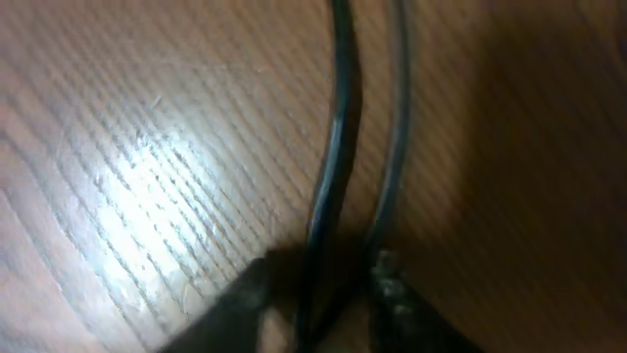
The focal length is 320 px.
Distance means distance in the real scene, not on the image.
The distance separating the point at [44, 335] and the point at [354, 72] is roughly 12.9 cm.
From the lens, the point at [366, 136] is about 9.4 cm away.
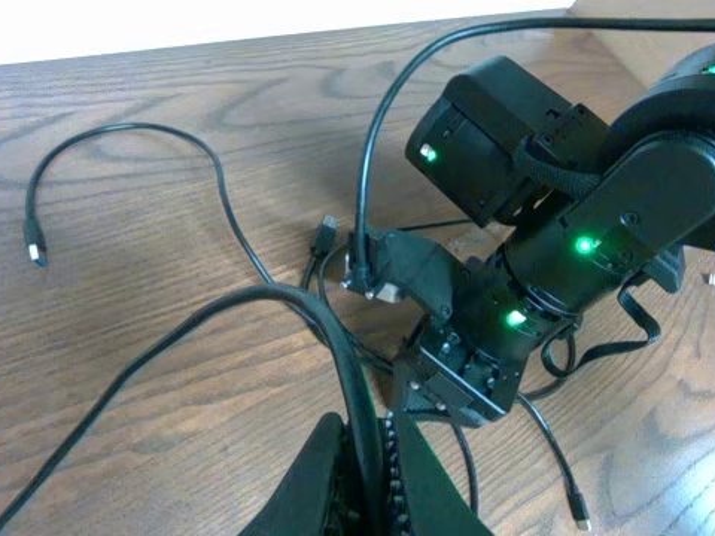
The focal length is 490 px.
The distance separating the point at [267, 261] and the point at [210, 340] is roughly 8.0 cm.
From the lens, the point at [267, 261] is about 39.1 cm away.
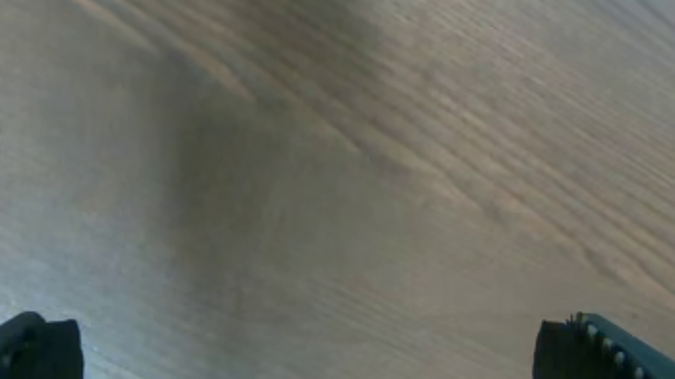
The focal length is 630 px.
The distance separating the point at [674, 227] and the point at [246, 74] is roughly 31.9 cm.
From the lens, the point at [645, 339] is about 43.2 cm away.
